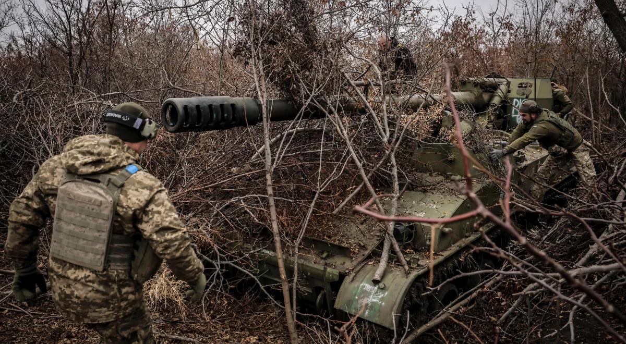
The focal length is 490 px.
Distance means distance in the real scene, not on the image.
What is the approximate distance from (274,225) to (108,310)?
1347 mm

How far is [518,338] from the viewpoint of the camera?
4.10m

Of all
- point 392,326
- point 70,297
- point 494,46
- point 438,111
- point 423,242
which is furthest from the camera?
point 494,46

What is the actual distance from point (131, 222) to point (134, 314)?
63cm

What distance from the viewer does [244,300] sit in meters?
5.09

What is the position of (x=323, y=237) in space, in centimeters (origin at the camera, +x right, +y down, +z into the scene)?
(10, 62, 466)

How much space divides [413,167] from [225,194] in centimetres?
210

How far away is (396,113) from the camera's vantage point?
493 centimetres

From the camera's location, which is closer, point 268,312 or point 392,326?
point 392,326

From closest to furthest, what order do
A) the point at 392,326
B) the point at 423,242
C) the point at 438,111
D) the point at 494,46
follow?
the point at 392,326 → the point at 423,242 → the point at 438,111 → the point at 494,46

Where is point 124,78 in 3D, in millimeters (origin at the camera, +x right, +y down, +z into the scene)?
(-3669, -1827, 9617)

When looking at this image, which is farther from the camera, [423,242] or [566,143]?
[566,143]

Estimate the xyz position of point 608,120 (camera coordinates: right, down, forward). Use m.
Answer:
(6.15, -1.08, 10.26)

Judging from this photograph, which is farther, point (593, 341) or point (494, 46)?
point (494, 46)

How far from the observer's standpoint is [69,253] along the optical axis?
8.98 ft

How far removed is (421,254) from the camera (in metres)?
4.45

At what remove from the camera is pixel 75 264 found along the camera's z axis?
274 cm

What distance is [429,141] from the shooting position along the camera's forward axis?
5.56m

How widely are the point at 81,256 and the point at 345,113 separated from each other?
301 cm

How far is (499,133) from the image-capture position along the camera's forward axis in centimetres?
661

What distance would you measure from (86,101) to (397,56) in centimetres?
379

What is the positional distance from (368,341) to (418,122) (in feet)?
8.45

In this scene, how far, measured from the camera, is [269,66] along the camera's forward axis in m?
4.38
